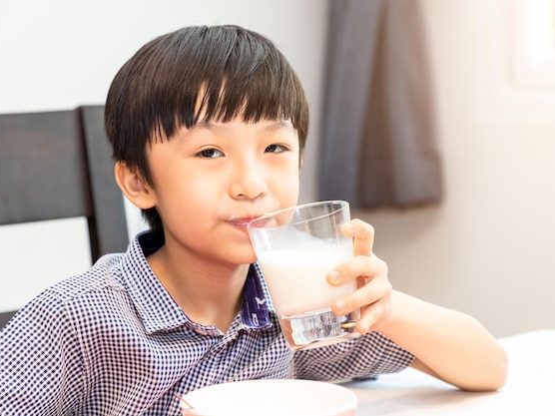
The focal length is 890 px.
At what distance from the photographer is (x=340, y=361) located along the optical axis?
3.85 ft

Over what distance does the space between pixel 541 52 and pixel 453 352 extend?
1244 mm

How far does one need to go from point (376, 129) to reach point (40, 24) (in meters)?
0.91

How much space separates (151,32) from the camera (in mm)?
2336

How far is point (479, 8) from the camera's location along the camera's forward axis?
7.22 ft

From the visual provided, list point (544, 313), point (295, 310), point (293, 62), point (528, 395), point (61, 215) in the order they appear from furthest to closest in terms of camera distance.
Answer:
1. point (293, 62)
2. point (544, 313)
3. point (61, 215)
4. point (528, 395)
5. point (295, 310)

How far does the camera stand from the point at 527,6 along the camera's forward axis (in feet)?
6.88

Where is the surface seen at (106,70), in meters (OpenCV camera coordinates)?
(-0.44, -0.35, 2.26)

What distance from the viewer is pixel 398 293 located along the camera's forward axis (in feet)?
3.65

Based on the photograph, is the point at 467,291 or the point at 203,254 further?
the point at 467,291

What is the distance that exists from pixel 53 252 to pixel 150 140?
3.91 feet

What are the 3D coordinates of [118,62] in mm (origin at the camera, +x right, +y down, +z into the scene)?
(-409, -374, 2285)

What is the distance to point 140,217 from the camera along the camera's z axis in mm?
1261

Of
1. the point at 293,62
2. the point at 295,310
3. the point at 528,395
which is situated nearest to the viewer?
the point at 295,310

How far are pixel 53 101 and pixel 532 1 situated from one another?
1.18 metres

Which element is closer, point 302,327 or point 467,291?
point 302,327

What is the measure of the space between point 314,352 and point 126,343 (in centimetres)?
30

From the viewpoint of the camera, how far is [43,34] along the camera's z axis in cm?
216

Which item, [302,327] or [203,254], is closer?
[302,327]

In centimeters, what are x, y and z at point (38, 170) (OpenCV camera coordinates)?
(-31, -5, 116)

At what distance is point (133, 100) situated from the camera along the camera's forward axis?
3.53 ft

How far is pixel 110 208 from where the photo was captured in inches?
47.6

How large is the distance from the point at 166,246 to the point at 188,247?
7cm
